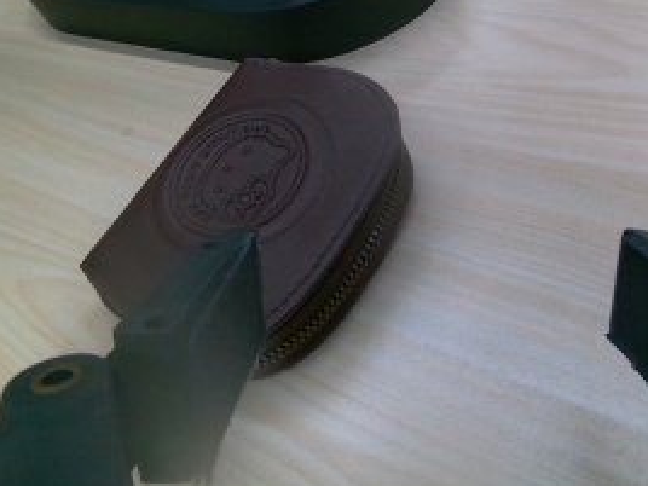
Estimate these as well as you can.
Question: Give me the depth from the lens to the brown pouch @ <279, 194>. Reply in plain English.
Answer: I'd say 16.6 centimeters.

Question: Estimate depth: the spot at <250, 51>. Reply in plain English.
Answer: I'd say 25.6 centimeters.

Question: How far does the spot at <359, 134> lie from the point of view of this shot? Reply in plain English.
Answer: The camera is 16.7 centimeters from the spot at <359, 134>.

